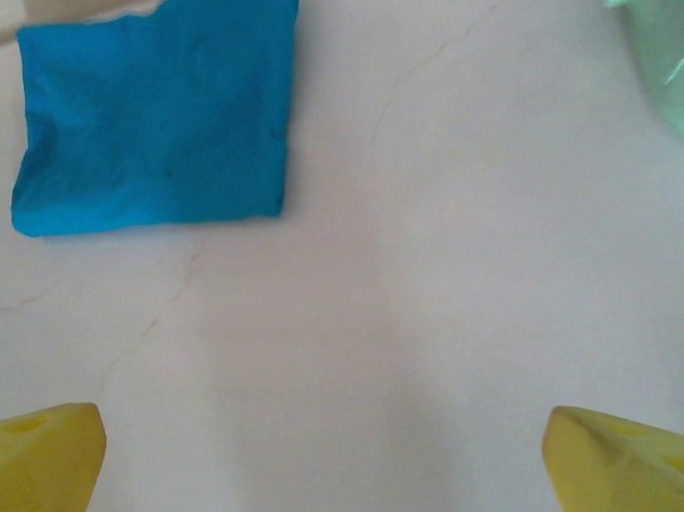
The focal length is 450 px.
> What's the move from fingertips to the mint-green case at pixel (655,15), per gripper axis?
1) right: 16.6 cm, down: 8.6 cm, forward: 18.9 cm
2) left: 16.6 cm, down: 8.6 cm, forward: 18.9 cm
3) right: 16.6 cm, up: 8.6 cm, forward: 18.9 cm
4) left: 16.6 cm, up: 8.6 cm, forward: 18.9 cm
3
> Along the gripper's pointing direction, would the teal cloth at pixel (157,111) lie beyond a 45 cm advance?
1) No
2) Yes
1
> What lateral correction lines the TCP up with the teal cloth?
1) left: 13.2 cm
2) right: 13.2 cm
1
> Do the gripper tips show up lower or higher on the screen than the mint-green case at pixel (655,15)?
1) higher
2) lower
2
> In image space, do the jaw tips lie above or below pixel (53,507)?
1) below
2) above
2
